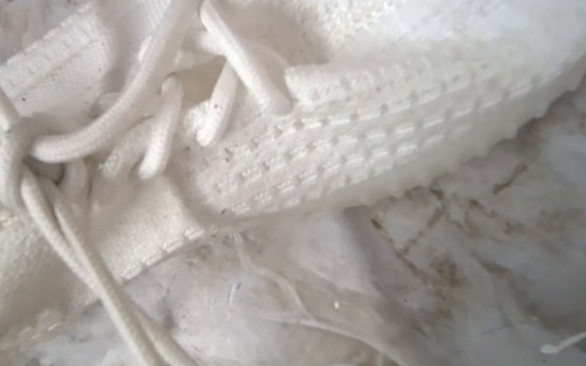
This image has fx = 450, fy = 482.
1. Determine whether the surface at (x=455, y=130) is positioned farther from the camera than the surface at (x=332, y=287).
No.
2. I'm checking: the surface at (x=152, y=169) further than 20 cm from the camera?
No.
3. what's the gap in depth from the surface at (x=383, y=4) to the surface at (x=293, y=294)
[cm] Tell me briefly.
Roughly 5.0 cm farther from the camera.
4. I'd like the distance from the camera to the surface at (x=492, y=292). [cm] Tell me briefly.
The surface at (x=492, y=292) sits about 14.1 cm away.
